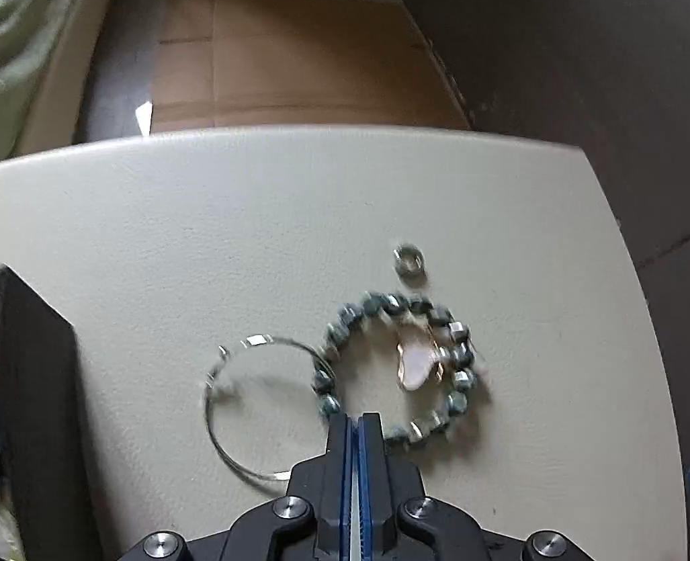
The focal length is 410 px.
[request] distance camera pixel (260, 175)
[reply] Close to 176 mm.
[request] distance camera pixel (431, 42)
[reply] Close to 958 mm.
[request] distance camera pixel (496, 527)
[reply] Close to 142 mm.
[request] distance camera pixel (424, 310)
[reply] Close to 164 mm.
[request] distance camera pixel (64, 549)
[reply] Close to 77 mm.
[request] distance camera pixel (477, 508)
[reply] Close to 144 mm.
